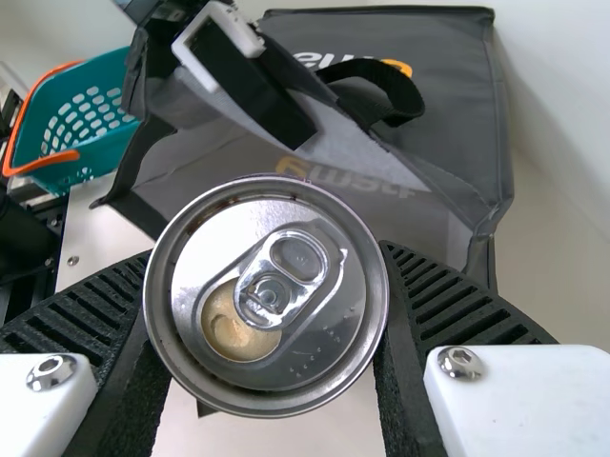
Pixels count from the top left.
(1) Would a person facing the camera need to reach to their left to get the teal basket seen at [72, 113]?
A: no B: yes
Solution: A: no
(2) Which way should the camera pan to push the teal basket seen at [72, 113] further from the centre of the view, left or right?
A: left B: right
Solution: B: right
